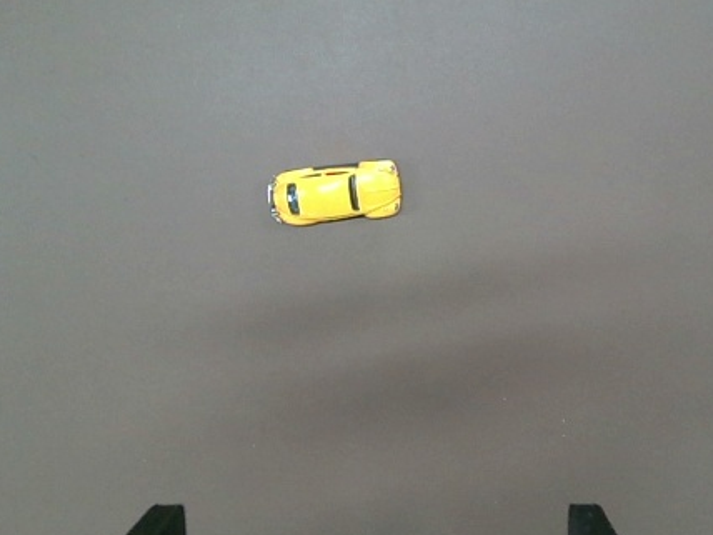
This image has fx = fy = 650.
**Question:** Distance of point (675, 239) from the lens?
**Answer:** Approx. 551 mm.

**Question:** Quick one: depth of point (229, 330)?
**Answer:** Approx. 590 mm.

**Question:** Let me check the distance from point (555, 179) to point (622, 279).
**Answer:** Approx. 111 mm.

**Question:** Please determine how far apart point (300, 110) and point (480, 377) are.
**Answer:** Approx. 285 mm.

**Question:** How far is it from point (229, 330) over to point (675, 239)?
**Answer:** Approx. 407 mm.

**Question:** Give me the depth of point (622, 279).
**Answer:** Approx. 561 mm.

